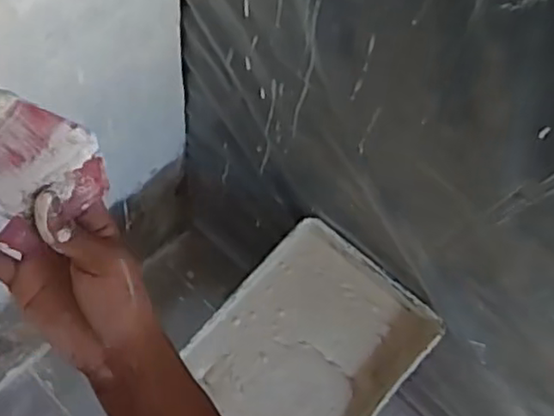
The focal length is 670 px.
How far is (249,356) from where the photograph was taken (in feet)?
3.312

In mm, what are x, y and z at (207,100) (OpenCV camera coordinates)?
(-111, -170, 1055)

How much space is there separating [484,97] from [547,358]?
414 millimetres

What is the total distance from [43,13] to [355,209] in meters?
0.503

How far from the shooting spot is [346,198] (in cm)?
97.5

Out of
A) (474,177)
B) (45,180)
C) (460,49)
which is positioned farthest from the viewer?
(474,177)

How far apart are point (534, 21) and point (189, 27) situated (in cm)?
50.3

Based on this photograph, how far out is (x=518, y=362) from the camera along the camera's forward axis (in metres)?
0.951

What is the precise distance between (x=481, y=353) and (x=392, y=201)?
0.292 metres

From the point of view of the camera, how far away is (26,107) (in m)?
0.360

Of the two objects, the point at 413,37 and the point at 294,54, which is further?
the point at 294,54

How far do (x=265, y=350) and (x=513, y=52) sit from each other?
59.1cm

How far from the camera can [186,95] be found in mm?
1106

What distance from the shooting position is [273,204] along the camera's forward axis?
114.8cm

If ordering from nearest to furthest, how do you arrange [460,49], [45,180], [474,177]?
[45,180]
[460,49]
[474,177]

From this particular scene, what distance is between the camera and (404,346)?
103.5 cm

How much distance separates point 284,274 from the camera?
107.6cm

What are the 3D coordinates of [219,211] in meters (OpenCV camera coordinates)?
(-0.118, 0.008, 1.350)

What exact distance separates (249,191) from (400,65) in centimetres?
53.4

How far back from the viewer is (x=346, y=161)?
35.02 inches

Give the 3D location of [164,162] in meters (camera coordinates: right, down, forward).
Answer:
(-0.207, -0.082, 1.214)

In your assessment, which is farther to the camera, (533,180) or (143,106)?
(143,106)

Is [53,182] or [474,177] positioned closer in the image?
[53,182]
